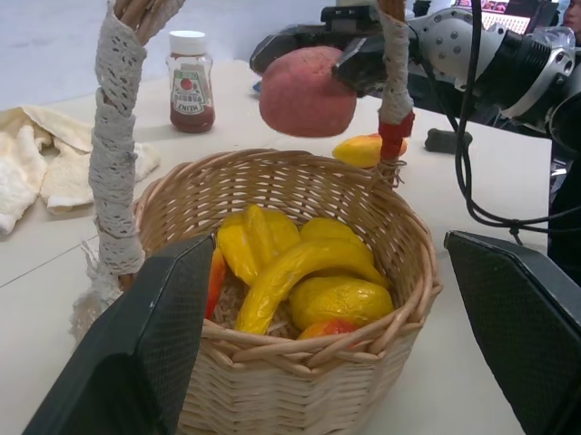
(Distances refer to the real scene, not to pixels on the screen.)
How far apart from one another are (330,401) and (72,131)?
1.632 feet

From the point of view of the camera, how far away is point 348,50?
219 mm

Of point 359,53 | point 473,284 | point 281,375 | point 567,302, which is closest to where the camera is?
point 567,302

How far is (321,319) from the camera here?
0.788 ft

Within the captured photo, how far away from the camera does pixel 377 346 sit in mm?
159

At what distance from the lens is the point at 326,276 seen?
257 millimetres

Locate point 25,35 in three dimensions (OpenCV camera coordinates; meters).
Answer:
(-0.424, -0.297, 0.575)

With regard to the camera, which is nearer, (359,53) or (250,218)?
(359,53)

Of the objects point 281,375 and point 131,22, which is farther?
point 281,375

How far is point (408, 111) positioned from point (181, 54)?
36.5 cm

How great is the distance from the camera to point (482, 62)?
289mm

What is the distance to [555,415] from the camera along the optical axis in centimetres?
6.1

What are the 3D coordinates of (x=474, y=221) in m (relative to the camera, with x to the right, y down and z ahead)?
(0.211, 0.003, 0.406)

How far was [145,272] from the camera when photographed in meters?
0.072

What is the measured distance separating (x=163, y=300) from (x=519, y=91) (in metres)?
0.336

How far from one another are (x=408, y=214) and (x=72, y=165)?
39.7cm

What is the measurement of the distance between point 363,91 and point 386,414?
21.4cm

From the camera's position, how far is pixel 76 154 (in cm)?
45.8

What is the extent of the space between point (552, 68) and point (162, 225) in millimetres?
322

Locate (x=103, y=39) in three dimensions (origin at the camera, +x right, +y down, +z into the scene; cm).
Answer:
(-6.2, -6.0, 11.8)

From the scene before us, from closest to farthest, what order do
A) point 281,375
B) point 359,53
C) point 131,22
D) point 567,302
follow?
point 567,302, point 131,22, point 281,375, point 359,53

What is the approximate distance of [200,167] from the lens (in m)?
0.267

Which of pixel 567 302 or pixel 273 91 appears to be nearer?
pixel 567 302
